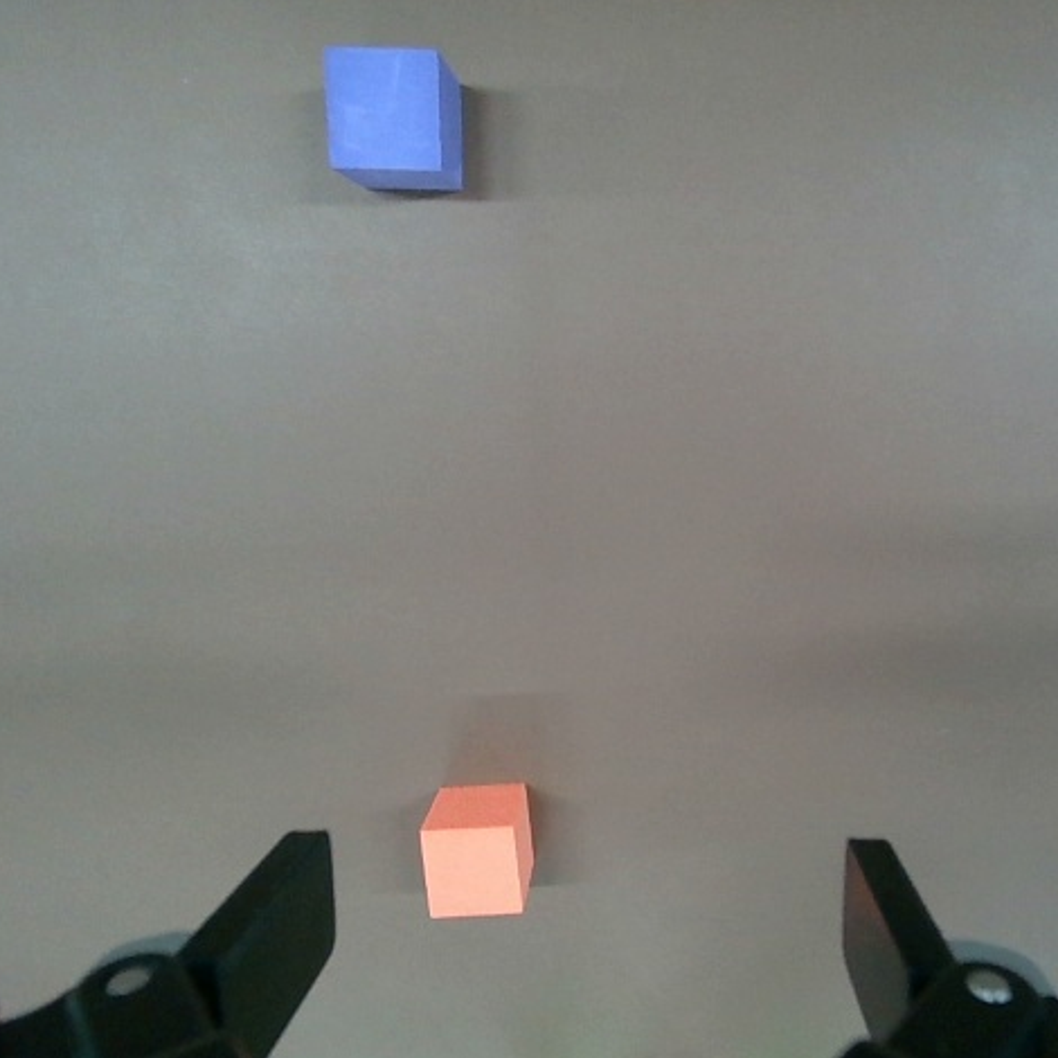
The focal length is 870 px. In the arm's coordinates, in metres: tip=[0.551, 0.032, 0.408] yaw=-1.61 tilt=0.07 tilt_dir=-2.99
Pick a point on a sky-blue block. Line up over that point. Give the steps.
Sky-blue block: pixel (395, 100)
Going straight down, the gripper lands at: (622, 512)
Offset right in the image ≈ -0.113 m
Offset up in the image ≈ 0.232 m
Image right, in the arm's axes = (cos(yaw), sin(yaw)) = (cos(-1.61), sin(-1.61)) = (-0.039, -0.999)
Image up, in the arm's axes = (-sin(yaw), cos(yaw)) = (0.999, -0.039)
Move = offset right · image right + offset up · image up = -0.113 · (-0.039, -0.999) + 0.232 · (0.999, -0.039) = (0.236, 0.104) m
New position = tip + move = (0.551, 0.032) + (0.236, 0.104) = (0.787, 0.136) m
Distance to move = √(0.236² + 0.104²) = 0.258 m
Lined up before the move (within 0.02 m)? 0.258 ≥ 0.02, so no
